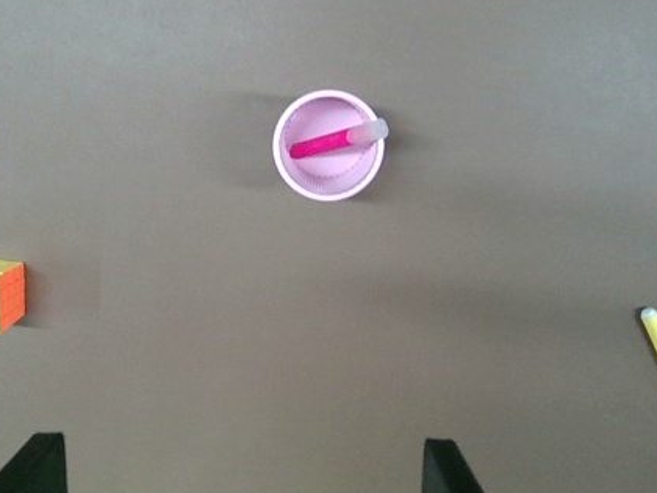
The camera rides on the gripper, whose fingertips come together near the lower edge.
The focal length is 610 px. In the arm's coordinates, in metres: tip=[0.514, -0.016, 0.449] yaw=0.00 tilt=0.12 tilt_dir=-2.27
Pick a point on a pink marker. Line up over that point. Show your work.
Pink marker: at (369, 132)
Going straight down, the gripper lands at: (306, 223)
Error right in the picture ≈ 0.056 m
Error up in the picture ≈ 0.089 m
Picture right, in the arm's axes = (cos(yaw), sin(yaw)) = (cos(0.00), sin(0.00)) = (1.000, 0.000)
Picture up, in the arm's axes = (-sin(yaw), cos(yaw)) = (0.000, 1.000)
Move = error right × picture right + error up × picture up = 0.056 × (1.000, 0.000) + 0.089 × (0.000, 1.000) = (0.056, 0.089) m
Target = tip + move = (0.514, -0.016) + (0.056, 0.089) = (0.570, 0.073) m
Distance to move = √(0.056² + 0.089²) = 0.105 m
Lined up already (within 0.02 m)? 0.105 ≥ 0.02, so no
